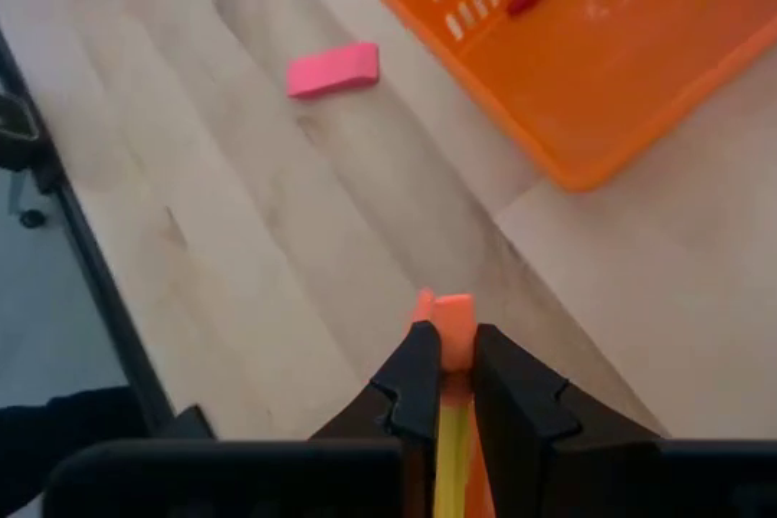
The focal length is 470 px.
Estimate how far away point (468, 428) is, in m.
0.10
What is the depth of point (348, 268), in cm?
22.4
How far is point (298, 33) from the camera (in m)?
0.25
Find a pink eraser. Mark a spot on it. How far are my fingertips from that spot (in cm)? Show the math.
Where the fingertips would meet: at (459, 342), depth ≈ 10.9 cm
Pink eraser: at (334, 71), depth ≈ 23.6 cm
Ahead = object depth - fingertip depth = 23.6 - 10.9 = 12.7 cm
Right of the fingertips ≈ -5.1 cm
Down from the fingertips ≈ -11.6 cm
Total distance = √(ahead² + right² + down²) = √(12.7² + (-5.1)² + (-11.6)²) = 17.9 cm
